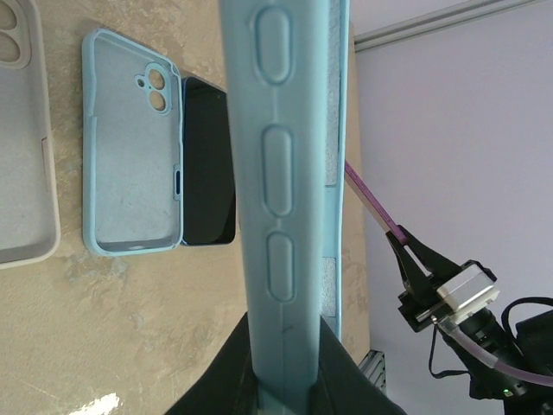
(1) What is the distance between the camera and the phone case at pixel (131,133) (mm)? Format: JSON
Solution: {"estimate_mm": 243}
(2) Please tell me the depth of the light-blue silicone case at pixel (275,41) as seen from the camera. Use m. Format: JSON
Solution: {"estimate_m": 0.037}
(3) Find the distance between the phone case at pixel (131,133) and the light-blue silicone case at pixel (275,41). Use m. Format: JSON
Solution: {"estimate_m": 0.234}
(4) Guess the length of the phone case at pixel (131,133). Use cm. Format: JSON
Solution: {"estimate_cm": 15.1}
